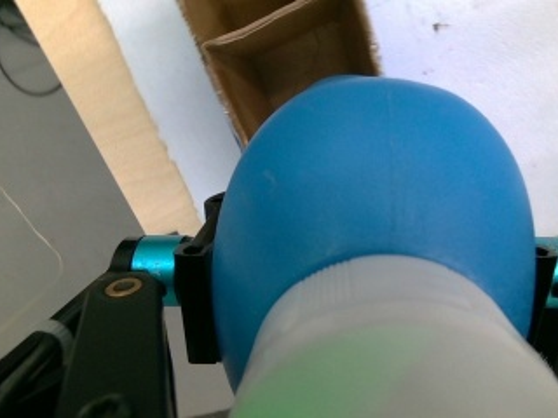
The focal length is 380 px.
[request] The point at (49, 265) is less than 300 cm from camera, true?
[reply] Yep
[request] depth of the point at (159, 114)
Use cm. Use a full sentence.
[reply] From the viewpoint of this photo, the point at (159, 114) is 42 cm away.
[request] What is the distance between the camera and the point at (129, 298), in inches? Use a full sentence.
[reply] The distance from the camera to the point at (129, 298) is 3 in.
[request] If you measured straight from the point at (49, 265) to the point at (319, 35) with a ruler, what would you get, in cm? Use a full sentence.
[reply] The Euclidean distance from the point at (49, 265) to the point at (319, 35) measures 129 cm.
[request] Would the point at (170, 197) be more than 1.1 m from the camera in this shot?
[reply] Nope
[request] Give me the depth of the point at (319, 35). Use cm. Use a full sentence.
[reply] From the viewpoint of this photo, the point at (319, 35) is 37 cm away.
